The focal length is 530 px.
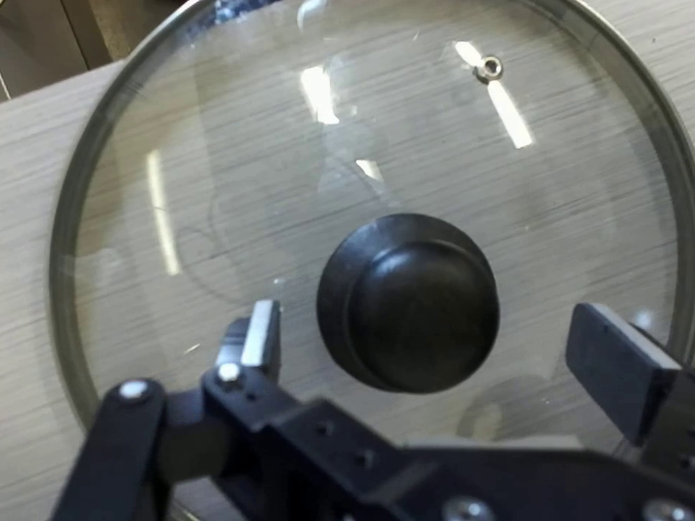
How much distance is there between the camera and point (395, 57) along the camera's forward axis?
0.21m

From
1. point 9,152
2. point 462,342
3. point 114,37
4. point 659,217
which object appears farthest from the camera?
point 114,37

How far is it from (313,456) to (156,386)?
41 millimetres

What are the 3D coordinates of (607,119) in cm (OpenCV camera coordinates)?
(10.5, -5.8, 22.1)

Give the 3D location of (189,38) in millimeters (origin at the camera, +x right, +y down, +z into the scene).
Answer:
(-61, -86, 204)

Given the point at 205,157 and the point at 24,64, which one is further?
the point at 24,64

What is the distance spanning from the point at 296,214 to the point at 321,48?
0.217ft

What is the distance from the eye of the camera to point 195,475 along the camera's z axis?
112mm

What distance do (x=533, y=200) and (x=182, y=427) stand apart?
0.17 m

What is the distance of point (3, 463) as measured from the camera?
0.21 m

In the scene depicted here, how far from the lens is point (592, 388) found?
15.2 centimetres

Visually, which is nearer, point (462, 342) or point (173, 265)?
point (462, 342)

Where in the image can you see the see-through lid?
(263,188)

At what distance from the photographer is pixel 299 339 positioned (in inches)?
8.65

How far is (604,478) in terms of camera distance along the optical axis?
0.09 m

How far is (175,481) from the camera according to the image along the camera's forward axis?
11.0 centimetres

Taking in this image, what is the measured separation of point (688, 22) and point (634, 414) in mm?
177

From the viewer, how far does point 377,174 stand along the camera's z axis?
21.8 centimetres
